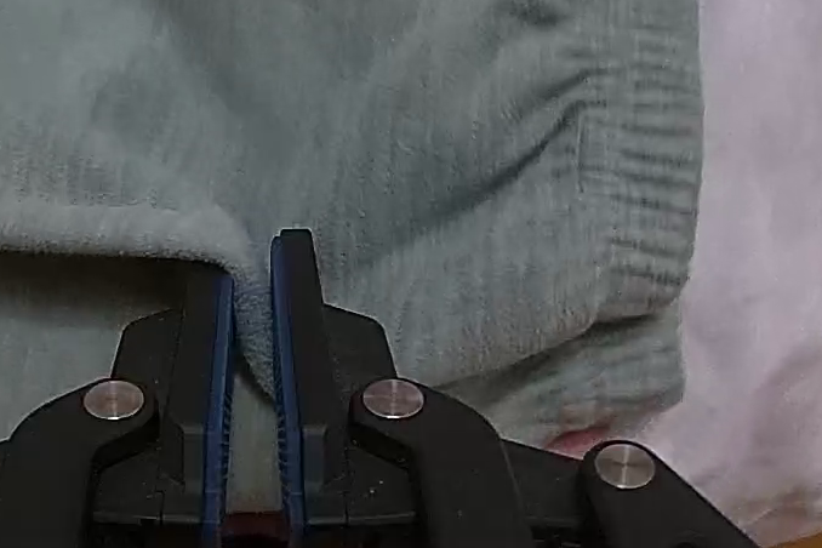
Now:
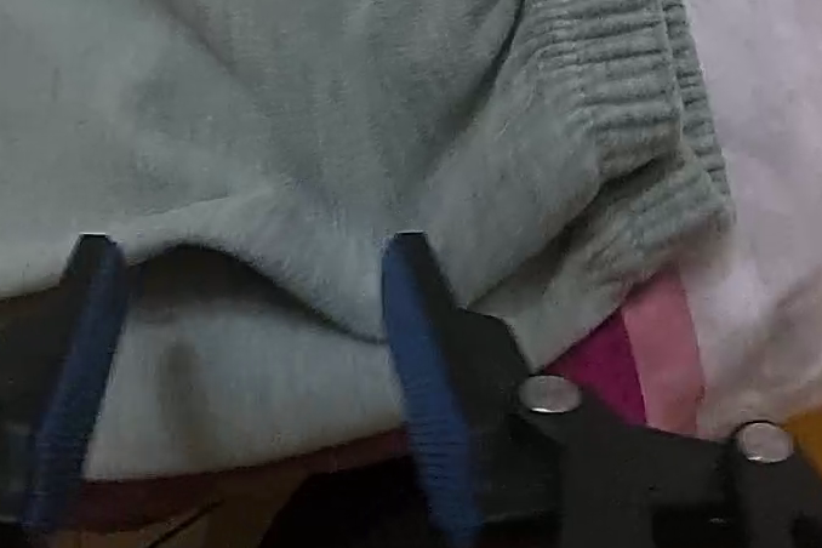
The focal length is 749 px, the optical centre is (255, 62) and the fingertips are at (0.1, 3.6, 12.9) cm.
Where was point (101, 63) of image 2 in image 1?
[68, 33]
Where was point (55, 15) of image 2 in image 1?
out of view
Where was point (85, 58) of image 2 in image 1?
[52, 22]
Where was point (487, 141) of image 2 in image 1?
[494, 240]
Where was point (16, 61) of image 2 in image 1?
out of view
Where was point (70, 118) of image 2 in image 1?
[18, 79]
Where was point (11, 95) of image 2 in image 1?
out of view
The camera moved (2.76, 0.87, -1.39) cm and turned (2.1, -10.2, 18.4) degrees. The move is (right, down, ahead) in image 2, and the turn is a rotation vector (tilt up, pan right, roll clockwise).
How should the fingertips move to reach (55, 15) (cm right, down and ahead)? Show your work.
Same point in image 1: out of view, so can't triangulate
Estimated depth ≈ 18.7 cm
Right of the camera = (x - centre x) · depth / focal length = (55 - 255) · 18.7 / 749 = -5.0 cm
Down from the camera = (y - centre y) · depth / focal length = (15 - 62) · 18.7 / 749 = -1.2 cm
From the fingertips = (right, down, depth) - fingertips = (-5.0, -1.2, 18.7) - (0.1, 3.6, 12.9) = (-5.1, -4.8, 5.8) cm
Between the fingers? no
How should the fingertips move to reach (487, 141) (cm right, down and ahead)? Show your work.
Same point in image 1: (494, 240)
Lens distortion: significant, but it mostly cancels in the depth
With the camera's turn undone = (494, 240) rotated by (-2.1, 10.2, -18.4) degrees = (707, 170)
Shift in x = 707 - 487 = 220 px
Pixels from centre = 707 - 255 = 452 px
Depth = (focal length · move right - pixels from centre · move ahead) / shift = (749 · 2.76 - 452 · (-1.39)) / 220 = (2067.24 - (-628.28)) / 220 = 2695.52 / 220 = 12.3 cm
Right of the camera ≈ 4.0 cm
Down from the camera ≈ 1.4 cm
From the fingertips = (right, down, depth) - fingertips = (4.0, 1.4, 12.3) - (0.1, 3.6, 12.9) = (3.9, -2.2, -0.6) cm
Between the fingers? no
